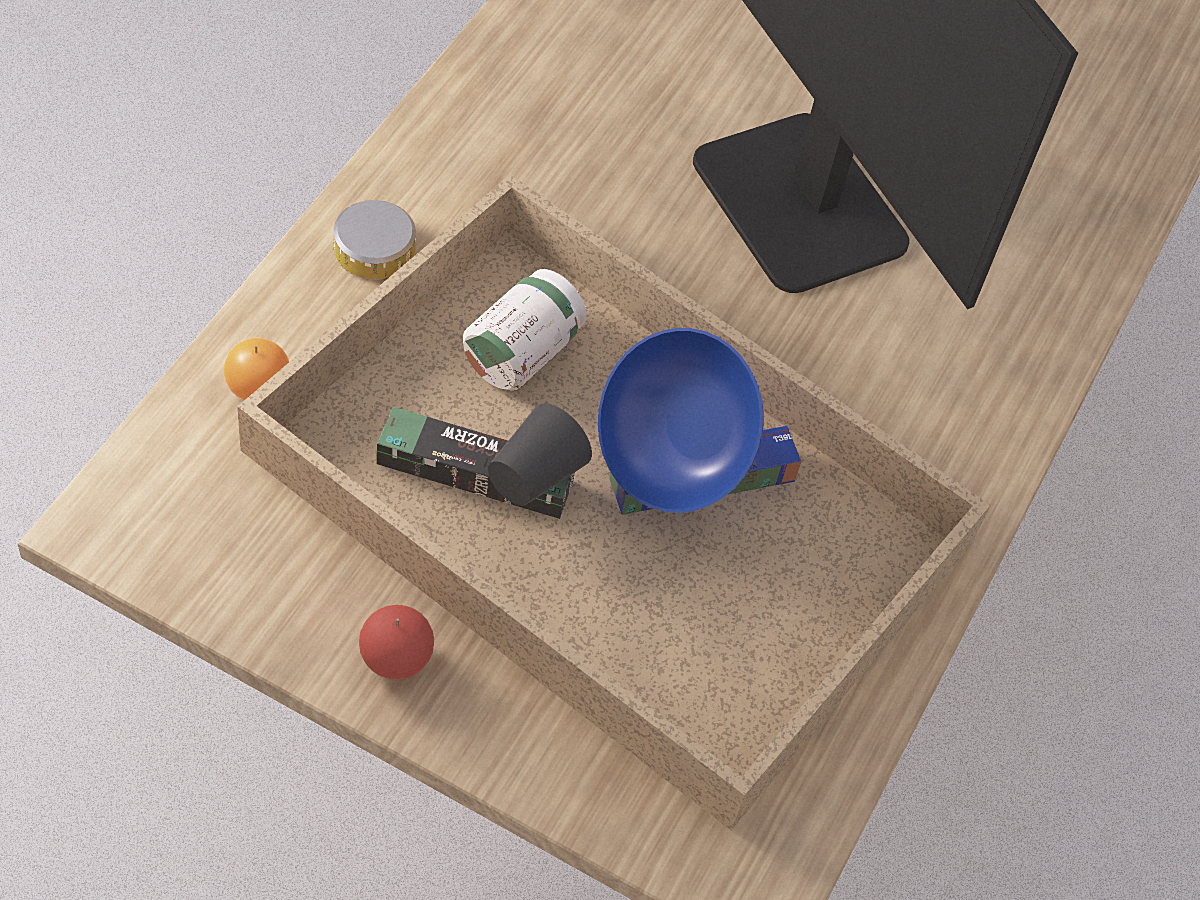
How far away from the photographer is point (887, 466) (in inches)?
79.63

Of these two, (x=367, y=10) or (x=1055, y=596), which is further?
(x=367, y=10)

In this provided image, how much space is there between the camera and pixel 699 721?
1.896m

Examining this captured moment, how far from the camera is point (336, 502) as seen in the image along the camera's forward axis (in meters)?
1.943

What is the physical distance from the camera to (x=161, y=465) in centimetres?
199.3

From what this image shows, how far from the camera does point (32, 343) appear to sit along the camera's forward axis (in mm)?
2913

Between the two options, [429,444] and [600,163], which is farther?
[600,163]

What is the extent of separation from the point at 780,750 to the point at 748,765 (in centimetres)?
7.6

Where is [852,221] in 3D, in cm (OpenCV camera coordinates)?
(27.4, -24.8, 224.5)

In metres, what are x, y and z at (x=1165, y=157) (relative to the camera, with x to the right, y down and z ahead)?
(0.645, -0.334, 2.361)

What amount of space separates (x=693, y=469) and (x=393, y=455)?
289 millimetres

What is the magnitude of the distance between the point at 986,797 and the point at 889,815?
13.3 cm

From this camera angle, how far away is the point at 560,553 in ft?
6.498

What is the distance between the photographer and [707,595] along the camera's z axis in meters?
1.972

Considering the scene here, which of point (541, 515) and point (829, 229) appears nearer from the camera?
point (541, 515)

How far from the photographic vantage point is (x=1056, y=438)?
83.55 inches

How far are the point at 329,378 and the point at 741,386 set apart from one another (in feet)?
1.352

